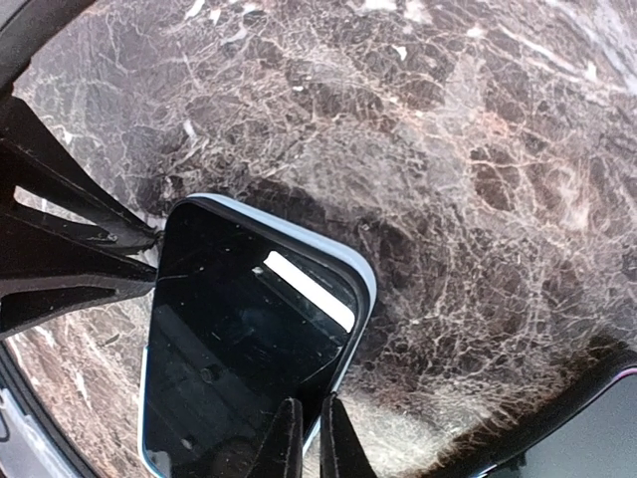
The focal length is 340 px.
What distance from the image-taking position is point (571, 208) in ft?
0.262

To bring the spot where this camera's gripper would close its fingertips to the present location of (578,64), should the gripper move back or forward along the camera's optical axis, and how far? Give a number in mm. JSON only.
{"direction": "back", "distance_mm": 21}

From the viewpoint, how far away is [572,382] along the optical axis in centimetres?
8.2

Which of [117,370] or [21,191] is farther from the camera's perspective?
[21,191]

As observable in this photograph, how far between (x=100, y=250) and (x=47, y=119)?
0.465 feet

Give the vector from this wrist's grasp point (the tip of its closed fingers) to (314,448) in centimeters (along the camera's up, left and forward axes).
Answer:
(-2.9, -0.1, 2.3)

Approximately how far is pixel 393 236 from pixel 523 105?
5.7 centimetres

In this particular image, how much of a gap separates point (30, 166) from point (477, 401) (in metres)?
0.157

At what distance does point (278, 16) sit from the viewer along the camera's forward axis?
0.105 m

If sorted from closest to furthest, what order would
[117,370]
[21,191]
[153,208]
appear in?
[153,208] → [117,370] → [21,191]

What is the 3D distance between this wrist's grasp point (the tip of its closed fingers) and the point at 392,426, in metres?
0.034

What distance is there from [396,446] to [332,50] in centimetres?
13.9

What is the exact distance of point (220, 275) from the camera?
0.325ft

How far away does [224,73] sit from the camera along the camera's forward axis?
4.48 inches

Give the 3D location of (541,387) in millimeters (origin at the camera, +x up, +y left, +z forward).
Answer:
(-48, -76, 86)

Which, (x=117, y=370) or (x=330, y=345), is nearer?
(x=330, y=345)

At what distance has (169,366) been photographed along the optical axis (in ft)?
0.377

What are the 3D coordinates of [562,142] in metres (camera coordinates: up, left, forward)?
(0.029, -0.075, 0.079)

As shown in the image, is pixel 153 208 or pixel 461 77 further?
pixel 153 208

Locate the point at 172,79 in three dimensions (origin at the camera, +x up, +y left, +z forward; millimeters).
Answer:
(66, 56, 122)

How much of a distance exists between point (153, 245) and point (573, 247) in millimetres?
152

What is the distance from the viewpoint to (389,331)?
0.103m

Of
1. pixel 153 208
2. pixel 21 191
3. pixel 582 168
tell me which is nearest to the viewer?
pixel 582 168

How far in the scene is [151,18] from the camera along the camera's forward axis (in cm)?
12.5

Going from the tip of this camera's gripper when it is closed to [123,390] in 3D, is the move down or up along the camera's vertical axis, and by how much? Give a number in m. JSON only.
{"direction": "down", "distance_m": 0.030}

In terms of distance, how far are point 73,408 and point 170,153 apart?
200 millimetres

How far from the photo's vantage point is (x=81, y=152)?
148mm
